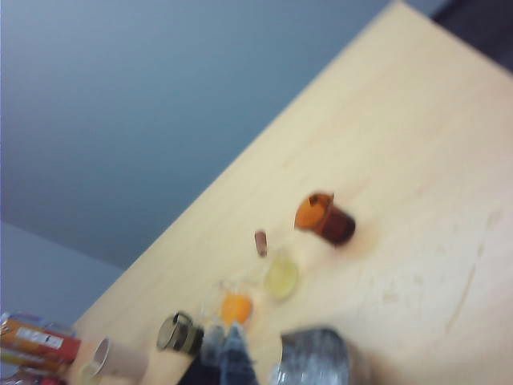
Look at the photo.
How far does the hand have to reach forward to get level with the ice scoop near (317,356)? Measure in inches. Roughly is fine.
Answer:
7 inches in the pointing direction.
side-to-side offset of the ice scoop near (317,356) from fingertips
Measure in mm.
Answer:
Roughly 65 millimetres right for the ice scoop near (317,356).
